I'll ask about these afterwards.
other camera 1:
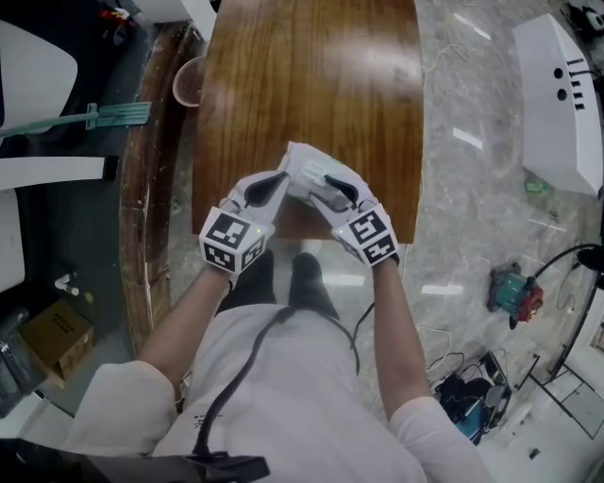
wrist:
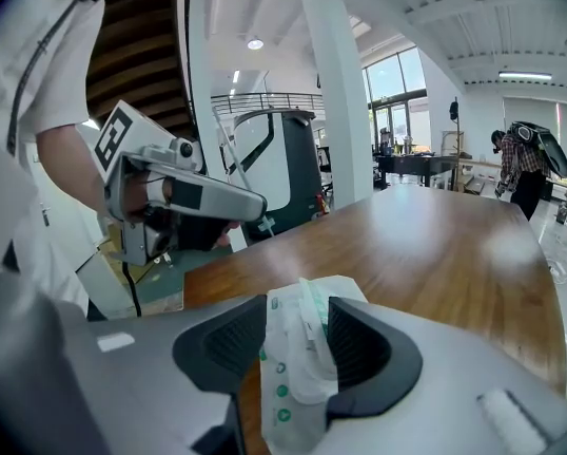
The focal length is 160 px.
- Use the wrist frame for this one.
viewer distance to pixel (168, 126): 171.7 cm.
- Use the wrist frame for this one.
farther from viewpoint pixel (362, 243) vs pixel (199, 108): Pixel (199, 108).
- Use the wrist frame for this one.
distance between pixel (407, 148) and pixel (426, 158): 302.6 cm.
